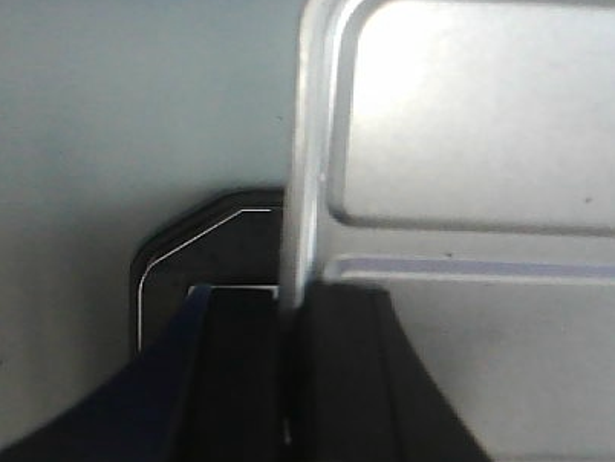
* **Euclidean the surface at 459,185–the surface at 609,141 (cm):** 3
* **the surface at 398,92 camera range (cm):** 13
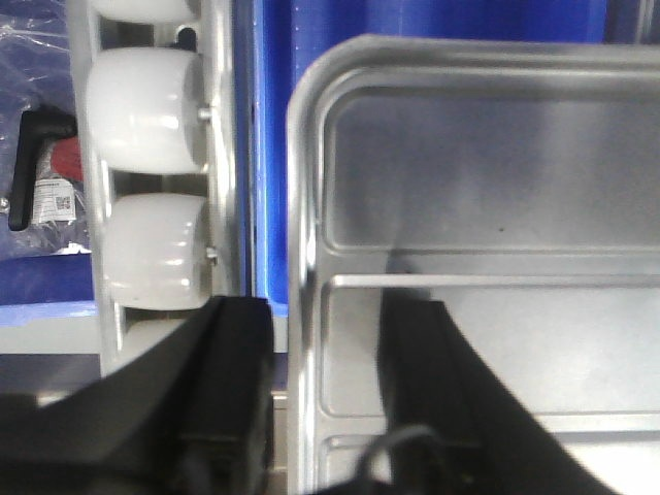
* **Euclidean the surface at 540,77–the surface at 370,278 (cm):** 6
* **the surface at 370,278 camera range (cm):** 12
